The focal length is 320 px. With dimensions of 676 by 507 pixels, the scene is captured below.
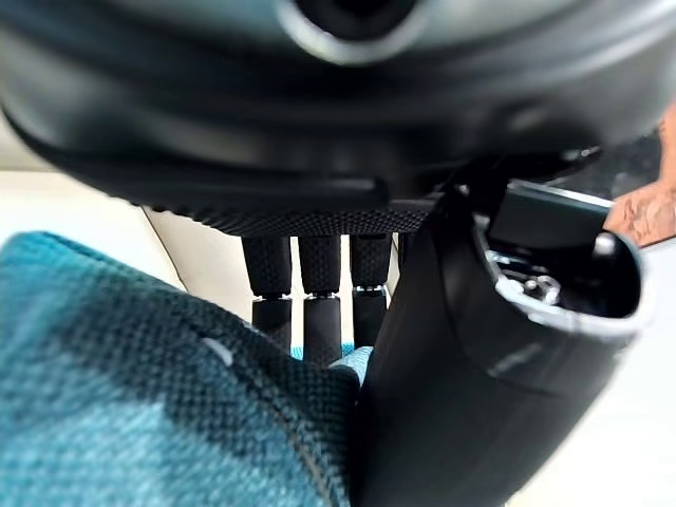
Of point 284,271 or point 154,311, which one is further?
point 284,271

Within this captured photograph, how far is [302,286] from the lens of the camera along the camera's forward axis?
0.463ft

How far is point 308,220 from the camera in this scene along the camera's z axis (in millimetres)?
86

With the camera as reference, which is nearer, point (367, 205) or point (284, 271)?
point (367, 205)

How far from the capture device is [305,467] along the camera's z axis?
70 millimetres

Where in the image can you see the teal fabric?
(158, 412)

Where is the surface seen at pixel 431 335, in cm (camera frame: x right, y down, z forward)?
(1.5, 1.4, 6.2)

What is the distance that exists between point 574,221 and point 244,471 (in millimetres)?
77

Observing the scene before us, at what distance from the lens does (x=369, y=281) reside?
151 mm

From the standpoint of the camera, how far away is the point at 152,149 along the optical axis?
0.05 meters

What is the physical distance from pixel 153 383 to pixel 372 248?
9.8 centimetres

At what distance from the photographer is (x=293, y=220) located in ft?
0.28

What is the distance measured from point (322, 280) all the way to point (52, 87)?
0.10 meters

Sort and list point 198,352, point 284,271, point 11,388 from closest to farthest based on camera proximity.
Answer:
point 11,388, point 198,352, point 284,271

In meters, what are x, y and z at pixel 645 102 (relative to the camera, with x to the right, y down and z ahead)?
(0.044, -0.024, 0.047)

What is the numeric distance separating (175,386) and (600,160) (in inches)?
3.41

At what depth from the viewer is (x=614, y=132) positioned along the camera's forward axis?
5.0 cm

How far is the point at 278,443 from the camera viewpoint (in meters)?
0.07
